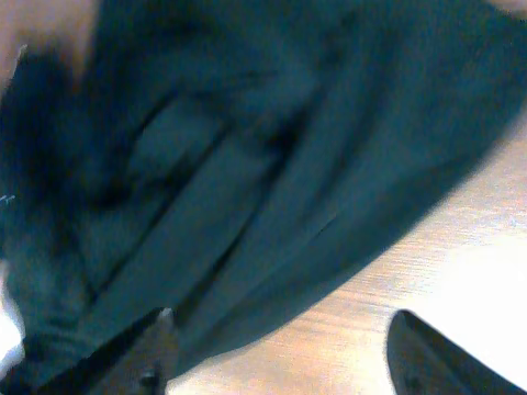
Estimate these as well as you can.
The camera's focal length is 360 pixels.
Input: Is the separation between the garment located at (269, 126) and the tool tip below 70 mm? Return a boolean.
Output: False
